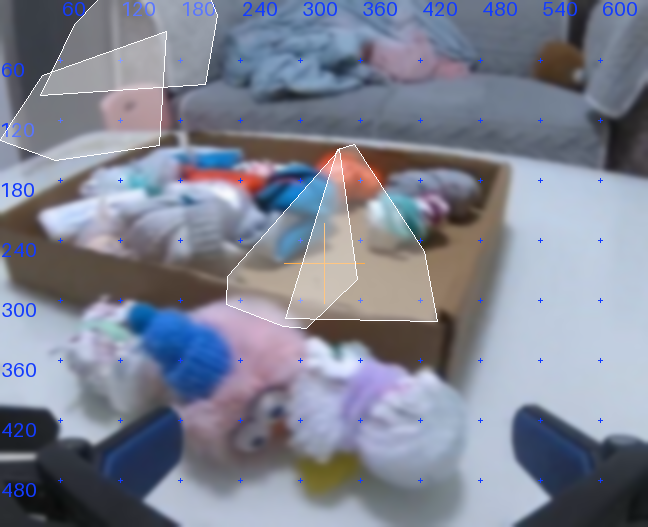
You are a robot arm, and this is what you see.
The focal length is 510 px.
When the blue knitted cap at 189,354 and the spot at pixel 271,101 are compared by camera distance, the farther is the spot at pixel 271,101.
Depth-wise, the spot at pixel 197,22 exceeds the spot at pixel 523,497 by 1237 mm.
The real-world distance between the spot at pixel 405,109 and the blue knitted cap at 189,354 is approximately 1110 mm.
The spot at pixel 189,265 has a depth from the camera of 258 mm.
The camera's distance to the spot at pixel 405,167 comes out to 385 mm.
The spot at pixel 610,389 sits 196 mm from the camera.
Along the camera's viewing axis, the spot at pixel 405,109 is 1166 mm out.
